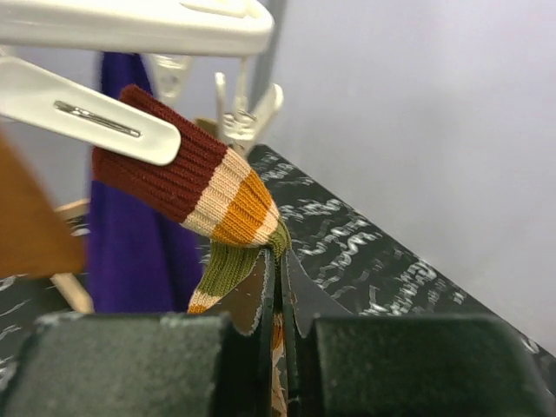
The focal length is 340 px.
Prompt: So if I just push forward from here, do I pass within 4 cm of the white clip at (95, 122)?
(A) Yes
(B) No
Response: (B) No

